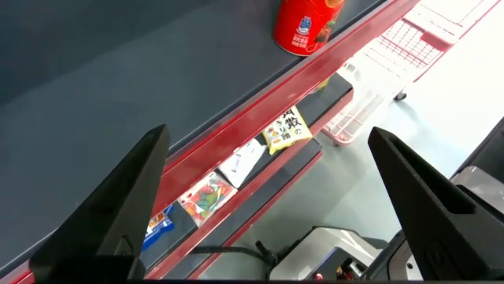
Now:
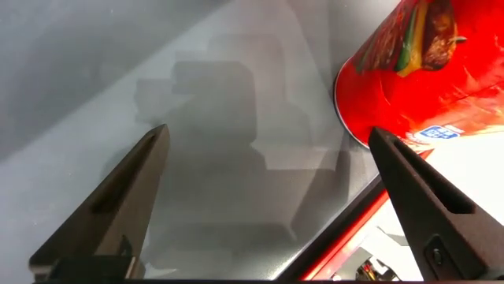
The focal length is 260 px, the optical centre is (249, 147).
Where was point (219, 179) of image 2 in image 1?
[225, 53]
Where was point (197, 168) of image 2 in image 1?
[214, 49]
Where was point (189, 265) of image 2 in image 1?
[211, 82]
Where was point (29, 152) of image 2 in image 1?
[134, 40]
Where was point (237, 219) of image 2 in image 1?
[234, 67]
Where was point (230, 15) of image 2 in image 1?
out of view
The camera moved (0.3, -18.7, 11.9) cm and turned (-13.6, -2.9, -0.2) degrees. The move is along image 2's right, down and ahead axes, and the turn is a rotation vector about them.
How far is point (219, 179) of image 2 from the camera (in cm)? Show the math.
In image 1: (225, 53)
Lens distortion: small
Without the rotation = (225, 53) rotated by (13.6, 2.9, 0.2) degrees = (237, -24)
Shift in y = -24 - 179 = -203 px
Pixels from centre = -24 - 147 = -171 px
Depth = (focal length * move down - pixels from centre * move ahead) / shift = (260 * (-18.7) - (-171) * 11.9) / (-203) = (-4862 - (-2034.9)) / (-203) = -2827.1 / (-203) = 13.9 cm
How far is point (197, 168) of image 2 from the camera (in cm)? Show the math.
In image 1: (214, 49)
Lens distortion: small
Without the rotation = (214, 49) rotated by (13.6, 2.9, 0.2) degrees = (224, -29)
Shift in y = -29 - 168 = -197 px
Pixels from centre = -29 - 147 = -176 px
Depth = (focal length * move down - pixels from centre * move ahead) / shift = (260 * (-18.7) - (-176) * 11.9) / (-197) = (-4862 - (-2094.4)) / (-197) = -2767.6 / (-197) = 14.0 cm
